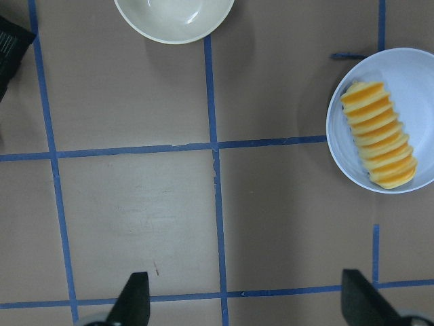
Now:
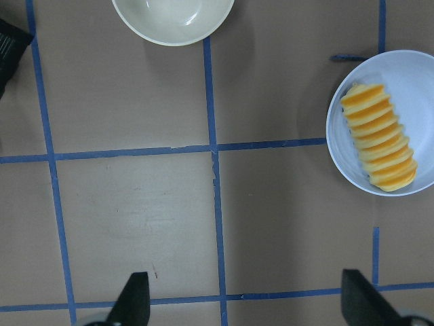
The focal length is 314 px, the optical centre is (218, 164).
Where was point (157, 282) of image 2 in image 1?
[158, 279]
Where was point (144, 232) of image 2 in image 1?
[145, 230]
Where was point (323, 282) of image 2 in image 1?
[323, 280]
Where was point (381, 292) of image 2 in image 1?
[381, 290]
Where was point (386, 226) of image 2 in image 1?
[386, 223]
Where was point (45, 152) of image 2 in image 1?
[47, 150]
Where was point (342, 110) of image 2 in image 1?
[342, 108]
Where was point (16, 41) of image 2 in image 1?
[19, 40]
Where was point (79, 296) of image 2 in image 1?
[81, 293]
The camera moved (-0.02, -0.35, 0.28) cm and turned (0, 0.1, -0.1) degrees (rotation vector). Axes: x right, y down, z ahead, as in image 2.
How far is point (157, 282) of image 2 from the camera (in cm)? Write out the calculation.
In image 1: (158, 279)
Lens distortion: small
With the camera's turn undone = (158, 279) rotated by (0, -0.1, 0.1) degrees = (157, 279)
Shift in y = 279 - 282 = -3 px, too small to triangulate
Depth ~ 49.5 cm
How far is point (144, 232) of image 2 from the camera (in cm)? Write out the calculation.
In image 1: (145, 230)
Lens distortion: small
With the camera's turn undone = (145, 230) rotated by (0, -0.1, 0.1) degrees = (144, 230)
Shift in y = 230 - 232 = -2 px, too small to triangulate
Depth ~ 48.2 cm
